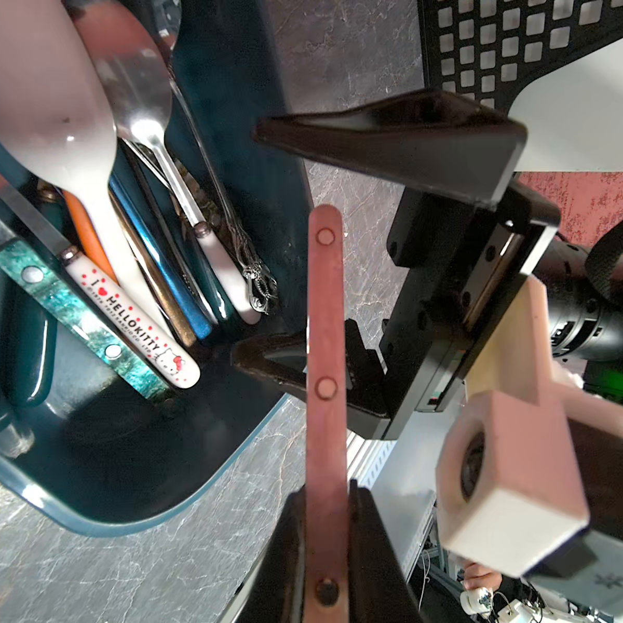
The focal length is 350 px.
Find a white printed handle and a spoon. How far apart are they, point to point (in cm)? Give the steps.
White printed handle: pixel (154, 342), depth ~ 17.5 cm
Spoon: pixel (130, 66), depth ~ 13.7 cm
Offset in the image plane ~ 10.5 cm
Depth offset = 17.5 - 13.7 = 3.8 cm
Straight-line distance = sqrt(offset in the image plane**2 + depth offset**2) = sqrt(10.5**2 + 3.8**2) = 11.2 cm
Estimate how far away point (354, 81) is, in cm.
30.4
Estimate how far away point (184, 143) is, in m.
0.18
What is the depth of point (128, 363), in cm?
17.4
